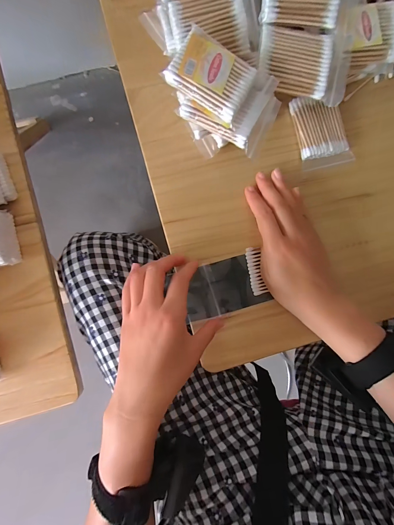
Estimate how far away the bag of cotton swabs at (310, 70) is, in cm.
25.1
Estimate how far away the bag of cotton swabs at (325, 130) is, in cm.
30.7
